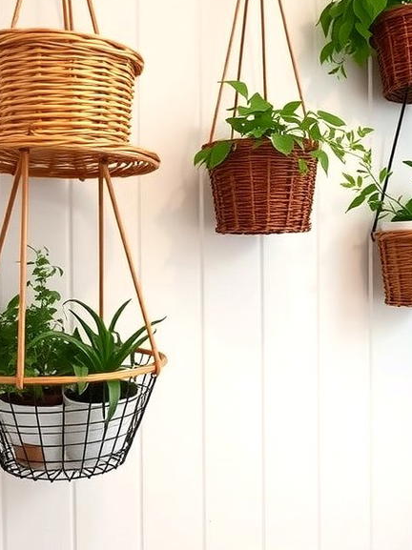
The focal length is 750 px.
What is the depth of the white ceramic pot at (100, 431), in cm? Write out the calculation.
Endpoints: (91, 386), (90, 468)
Physical size ≈ 10.9 cm
Apparent size = √((91 - 90)² + (468 - 386)²) = 82 px
Depth = focal length × physical size / apparent size = 750 × 10.9 / 82 = 99.7 cm
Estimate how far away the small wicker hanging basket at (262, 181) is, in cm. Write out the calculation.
Endpoints: (210, 185), (315, 185)
Physical size ≈ 16.5 cm
Apparent size = 315 - 210 = 105 px
Depth = focal length × physical size / apparent size = 750 × 16.5 / 105 = 117.9 cm
